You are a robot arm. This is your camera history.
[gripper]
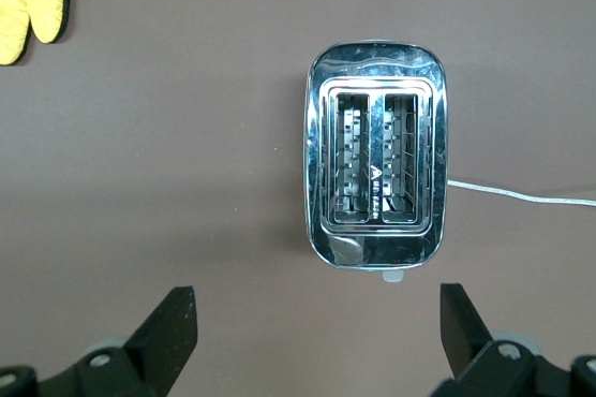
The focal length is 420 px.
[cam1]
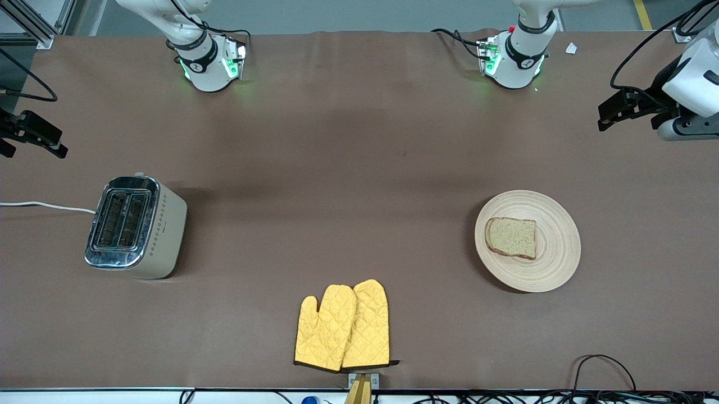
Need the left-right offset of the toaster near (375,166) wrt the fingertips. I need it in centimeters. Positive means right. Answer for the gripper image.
+4.6

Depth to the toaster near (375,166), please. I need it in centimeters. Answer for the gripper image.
44.7

